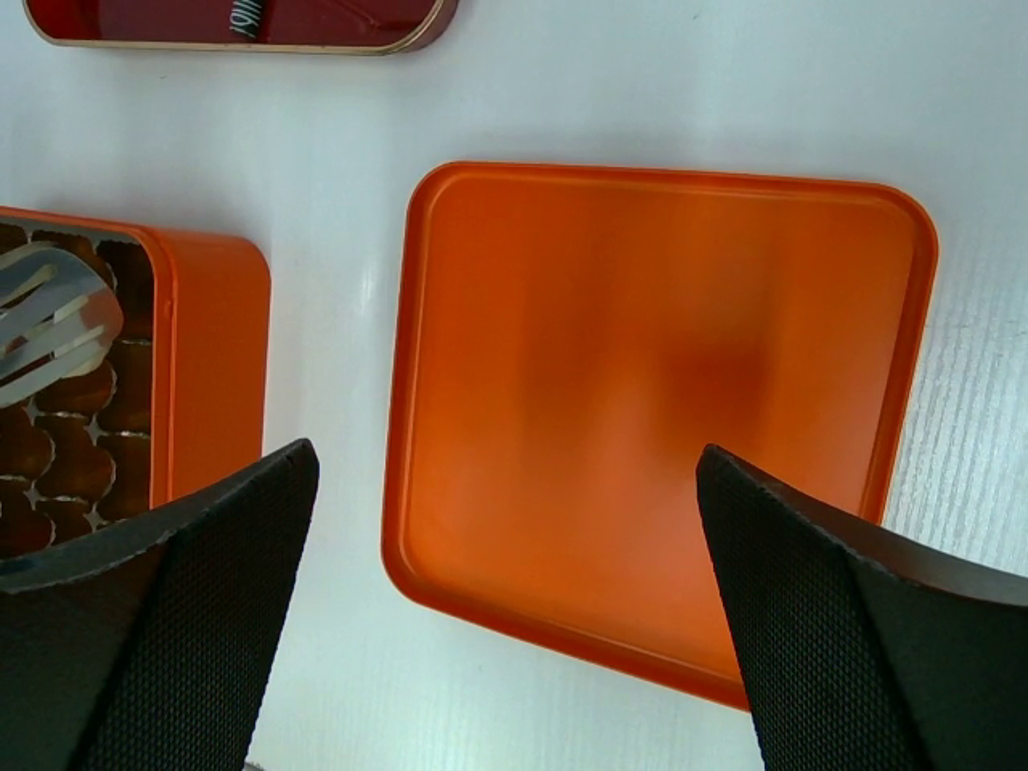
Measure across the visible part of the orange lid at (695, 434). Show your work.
Physical span ≈ 19.1 cm
Edges: (392, 407), (893, 453)
Apparent span = √((893 - 392)² + (453 - 407)²) = 503 px
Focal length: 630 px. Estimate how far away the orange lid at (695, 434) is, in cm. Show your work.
Distance from the camera = focal length × physical span / apparent span = 630 × 19.1 / 503 = 23.9 cm
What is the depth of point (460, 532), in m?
0.271
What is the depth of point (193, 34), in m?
0.289
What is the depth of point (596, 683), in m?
0.256
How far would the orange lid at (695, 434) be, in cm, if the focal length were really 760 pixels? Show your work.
Distance from the camera = focal length × physical span / apparent span = 760 × 19.1 / 503 = 28.9 cm
